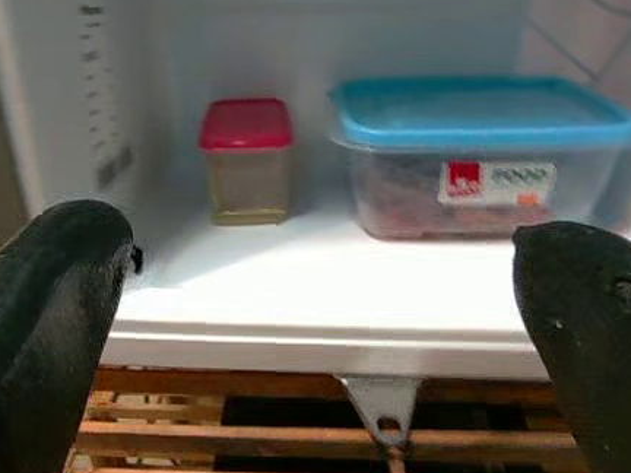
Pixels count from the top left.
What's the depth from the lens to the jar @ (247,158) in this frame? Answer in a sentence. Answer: The scene depth at the jar @ (247,158) is 40.3 cm.
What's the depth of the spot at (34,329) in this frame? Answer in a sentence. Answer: The scene depth at the spot at (34,329) is 6.4 cm.
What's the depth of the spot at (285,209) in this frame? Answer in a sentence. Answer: The scene depth at the spot at (285,209) is 42.8 cm.
